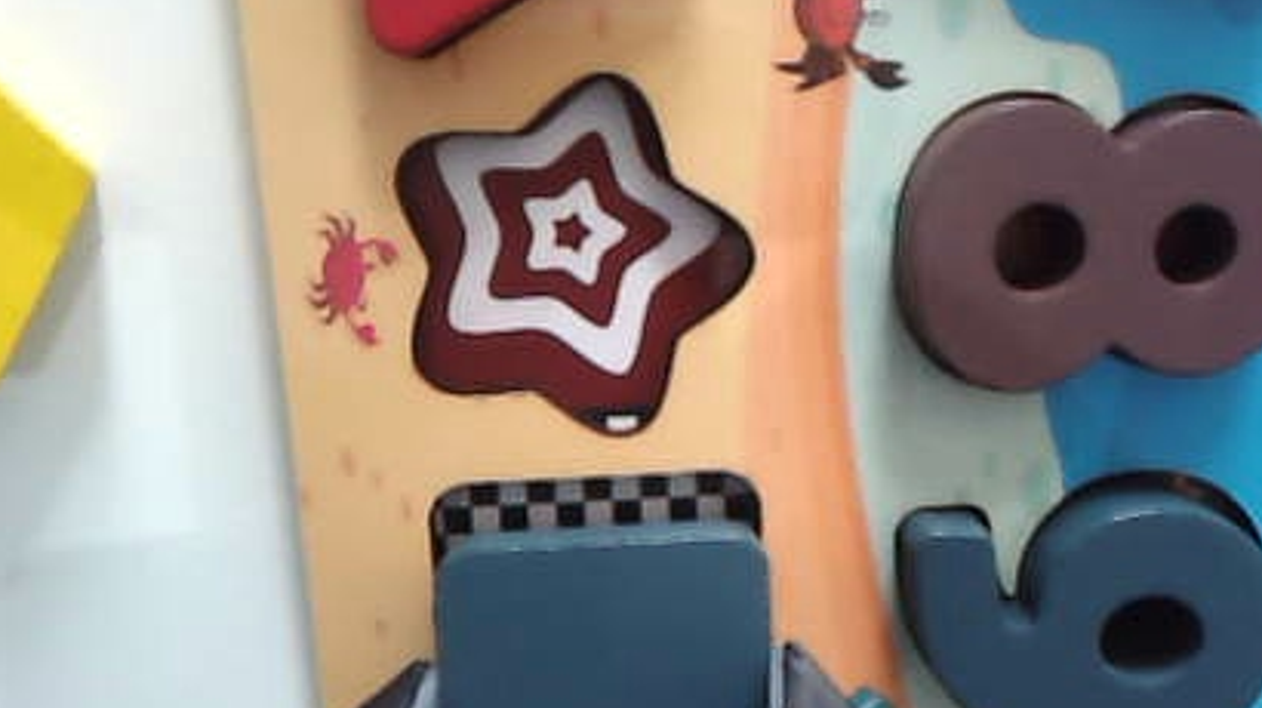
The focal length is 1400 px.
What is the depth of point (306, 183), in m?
0.133
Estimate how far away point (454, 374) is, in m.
0.141
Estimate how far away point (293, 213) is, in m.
0.134
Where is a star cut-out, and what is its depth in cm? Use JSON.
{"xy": [524, 312], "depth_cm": 14.1}
